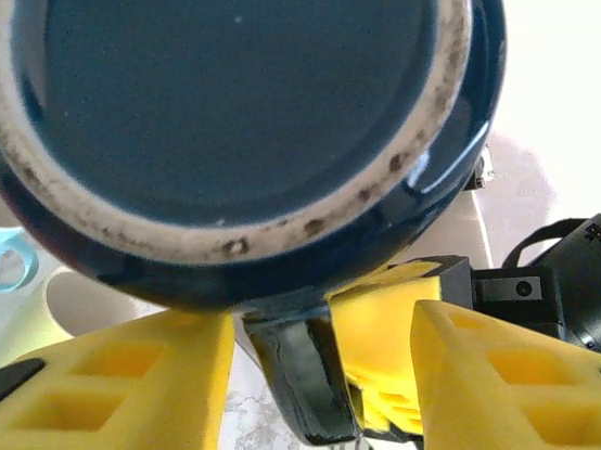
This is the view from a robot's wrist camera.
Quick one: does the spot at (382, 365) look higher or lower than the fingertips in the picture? lower
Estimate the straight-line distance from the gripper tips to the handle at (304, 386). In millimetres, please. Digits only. 22
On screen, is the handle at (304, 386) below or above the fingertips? below
